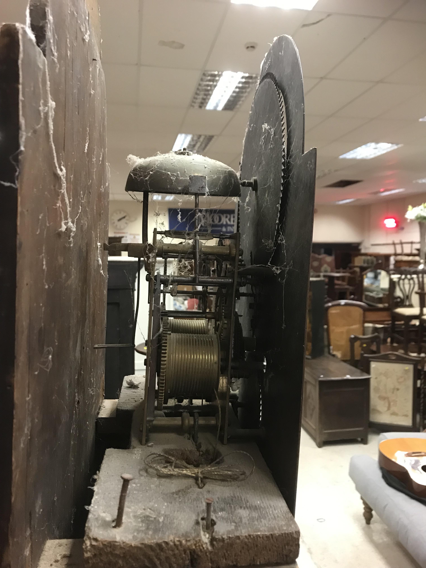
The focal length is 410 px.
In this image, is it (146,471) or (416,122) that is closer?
(146,471)

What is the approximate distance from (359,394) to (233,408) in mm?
2508

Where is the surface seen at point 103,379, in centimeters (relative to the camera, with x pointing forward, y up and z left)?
(165, -38, 44)

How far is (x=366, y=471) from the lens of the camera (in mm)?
2516

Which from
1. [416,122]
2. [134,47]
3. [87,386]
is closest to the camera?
[87,386]

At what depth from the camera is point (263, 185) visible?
131 centimetres

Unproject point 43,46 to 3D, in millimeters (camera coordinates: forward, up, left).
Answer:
(705, 407, 291)

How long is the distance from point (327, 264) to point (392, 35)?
580 centimetres

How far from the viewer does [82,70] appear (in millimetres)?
1021

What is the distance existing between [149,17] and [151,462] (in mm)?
2751

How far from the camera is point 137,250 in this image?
1138 mm

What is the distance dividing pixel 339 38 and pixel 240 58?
75 centimetres

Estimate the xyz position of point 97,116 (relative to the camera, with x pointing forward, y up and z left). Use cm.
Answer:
(127, 52, 36)

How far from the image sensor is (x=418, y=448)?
2494mm

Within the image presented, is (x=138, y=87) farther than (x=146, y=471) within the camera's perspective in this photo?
Yes

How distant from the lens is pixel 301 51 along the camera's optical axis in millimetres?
3092

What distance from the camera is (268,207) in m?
1.26

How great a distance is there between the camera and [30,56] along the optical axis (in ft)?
2.05

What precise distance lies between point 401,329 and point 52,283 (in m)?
5.29

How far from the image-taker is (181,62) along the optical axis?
130 inches

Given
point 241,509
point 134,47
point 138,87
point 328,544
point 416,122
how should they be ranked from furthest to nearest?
point 416,122 > point 138,87 > point 134,47 > point 328,544 > point 241,509

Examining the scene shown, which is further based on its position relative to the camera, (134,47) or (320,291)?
(320,291)

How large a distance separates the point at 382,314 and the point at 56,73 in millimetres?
5402
